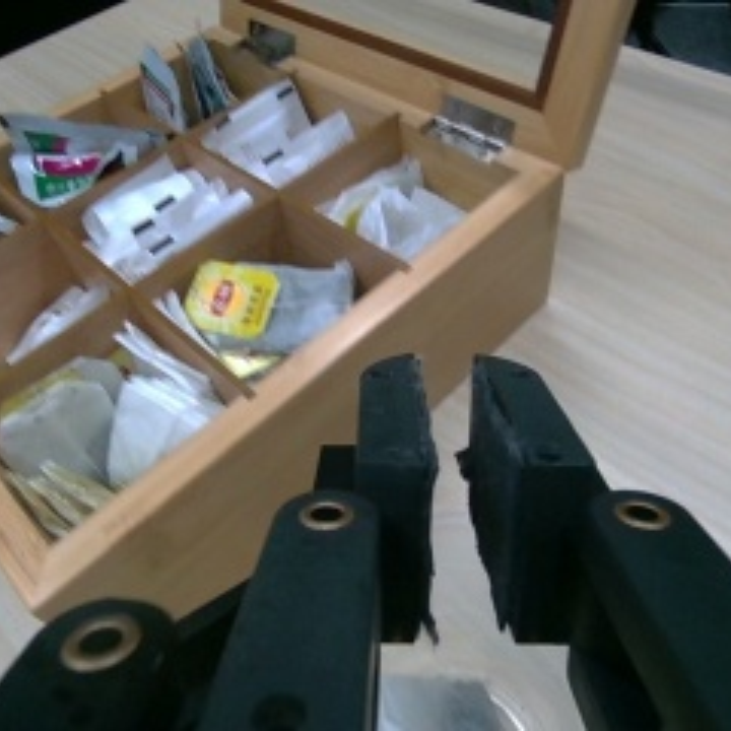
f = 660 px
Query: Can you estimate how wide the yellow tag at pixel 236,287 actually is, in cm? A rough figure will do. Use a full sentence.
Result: To fit around the yellow tag at pixel 236,287, the fingers should spread 3 centimeters.
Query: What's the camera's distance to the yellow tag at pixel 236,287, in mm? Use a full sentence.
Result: The z-distance from the camera to the yellow tag at pixel 236,287 is 246 millimeters.
